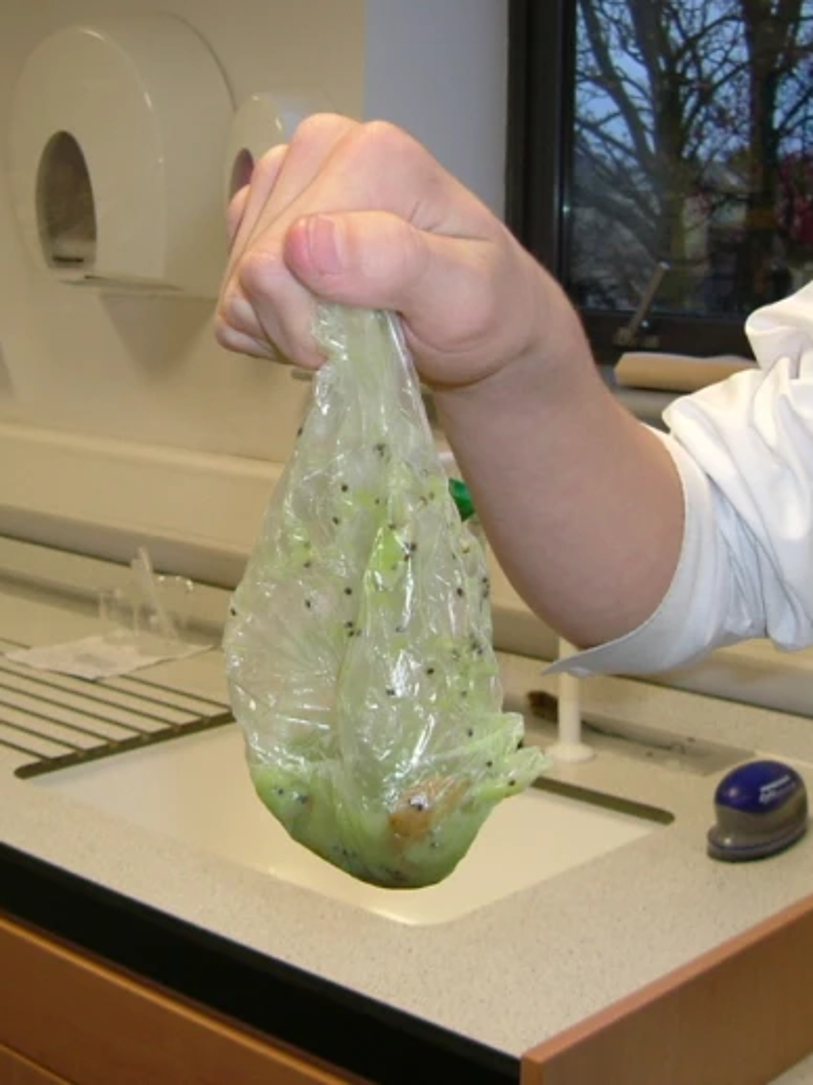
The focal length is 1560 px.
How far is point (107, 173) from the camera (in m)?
1.903
